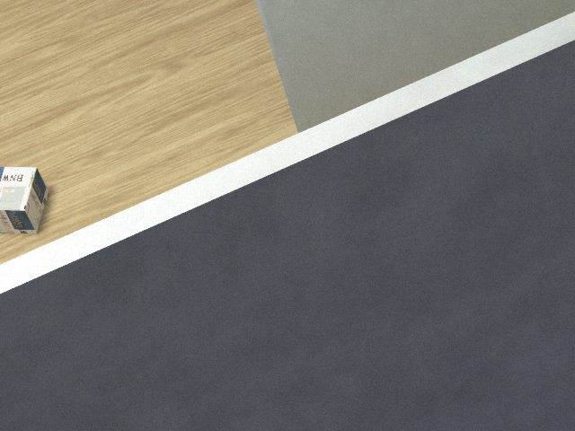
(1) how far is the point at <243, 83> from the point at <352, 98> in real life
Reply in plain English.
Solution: A string stretched from the point at <352, 98> to the point at <243, 83> would measure 0.4 feet.
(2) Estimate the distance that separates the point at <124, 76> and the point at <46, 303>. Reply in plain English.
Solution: The point at <124, 76> and the point at <46, 303> sit about 2.0 feet from each other.
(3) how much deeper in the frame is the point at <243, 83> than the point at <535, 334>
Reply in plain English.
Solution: In this image, the point at <243, 83> is behind the point at <535, 334> by roughly 1.1 feet.
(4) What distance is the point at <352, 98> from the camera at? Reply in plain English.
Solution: From where the picture was taken, the point at <352, 98> is about 5.9 feet away.
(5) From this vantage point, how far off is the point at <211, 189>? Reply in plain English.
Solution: The photo places the point at <211, 189> at a depth of 4.2 feet.
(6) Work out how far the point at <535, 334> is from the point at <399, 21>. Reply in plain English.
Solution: In the real scene, the point at <535, 334> and the point at <399, 21> are separated by 1.0 feet, point to point.
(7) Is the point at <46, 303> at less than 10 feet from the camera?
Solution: Yep.
